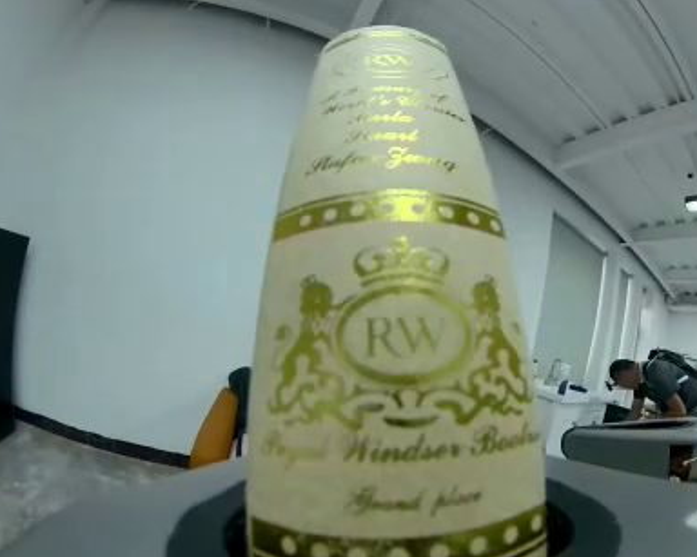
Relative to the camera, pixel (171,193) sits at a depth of 1308 mm.
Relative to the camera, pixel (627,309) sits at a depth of 2546 mm.
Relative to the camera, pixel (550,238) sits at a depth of 2176 mm.
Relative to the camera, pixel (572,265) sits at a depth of 2307 mm.
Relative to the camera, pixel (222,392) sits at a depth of 1219 mm.
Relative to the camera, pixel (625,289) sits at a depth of 2594 mm.
